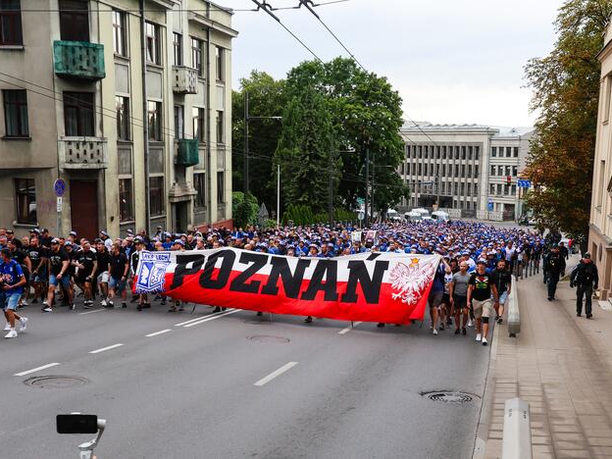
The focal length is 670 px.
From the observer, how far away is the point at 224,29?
38476 mm

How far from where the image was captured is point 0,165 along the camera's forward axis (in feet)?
87.4

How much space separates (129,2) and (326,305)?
1940cm

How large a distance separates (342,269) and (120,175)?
16328mm

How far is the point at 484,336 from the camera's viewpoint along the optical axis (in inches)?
561

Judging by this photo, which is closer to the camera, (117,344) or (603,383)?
(603,383)

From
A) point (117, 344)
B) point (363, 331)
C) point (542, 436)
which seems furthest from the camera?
point (363, 331)

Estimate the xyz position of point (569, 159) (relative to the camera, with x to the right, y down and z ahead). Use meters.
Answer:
(13.07, -3.48, 33.36)

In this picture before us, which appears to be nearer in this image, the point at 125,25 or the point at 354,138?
the point at 125,25

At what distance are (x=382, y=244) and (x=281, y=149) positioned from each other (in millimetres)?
34304

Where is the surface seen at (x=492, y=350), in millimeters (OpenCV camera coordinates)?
(3677, 2384, 13229)

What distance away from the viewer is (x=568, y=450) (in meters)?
7.55

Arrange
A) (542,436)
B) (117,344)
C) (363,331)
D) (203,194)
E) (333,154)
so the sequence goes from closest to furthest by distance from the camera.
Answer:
(542,436), (117,344), (363,331), (203,194), (333,154)

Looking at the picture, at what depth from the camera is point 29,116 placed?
26344 mm

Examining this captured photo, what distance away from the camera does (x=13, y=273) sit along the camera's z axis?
13.4 metres

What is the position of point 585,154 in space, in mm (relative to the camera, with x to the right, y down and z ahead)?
(13823, -3717, 33292)

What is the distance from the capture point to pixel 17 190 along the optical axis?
90.1ft

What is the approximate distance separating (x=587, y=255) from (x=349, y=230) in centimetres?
2087

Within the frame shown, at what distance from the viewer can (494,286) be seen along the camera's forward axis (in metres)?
14.9

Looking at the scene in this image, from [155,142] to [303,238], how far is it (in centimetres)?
946

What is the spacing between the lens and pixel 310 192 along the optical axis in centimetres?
5797

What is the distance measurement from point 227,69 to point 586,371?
32.1 metres

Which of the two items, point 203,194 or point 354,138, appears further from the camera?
point 354,138
